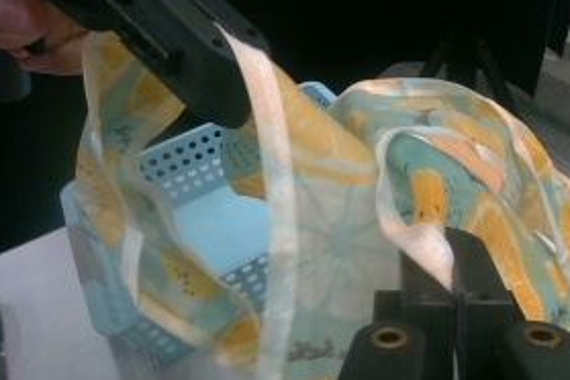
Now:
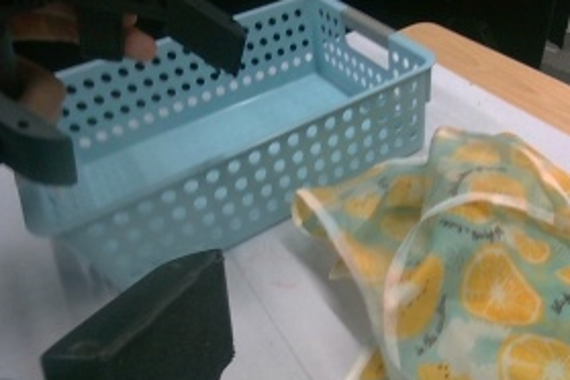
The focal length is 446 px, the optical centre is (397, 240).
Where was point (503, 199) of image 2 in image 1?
hidden
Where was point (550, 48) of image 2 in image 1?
[550, 55]
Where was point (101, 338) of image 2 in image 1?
on the gripper
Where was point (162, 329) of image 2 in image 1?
on the gripper
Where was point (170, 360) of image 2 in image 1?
on the gripper
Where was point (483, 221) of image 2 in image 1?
hidden
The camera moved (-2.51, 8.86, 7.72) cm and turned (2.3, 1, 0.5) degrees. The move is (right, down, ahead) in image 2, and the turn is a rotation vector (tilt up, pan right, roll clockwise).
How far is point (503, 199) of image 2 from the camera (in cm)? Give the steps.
Same point in image 1: hidden, so can't triangulate
Depth by eye ≈ 26.6 cm
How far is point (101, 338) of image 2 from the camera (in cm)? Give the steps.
Same point in image 1: it moves with the camera, so can't triangulate
Depth by eye ≈ 5.8 cm
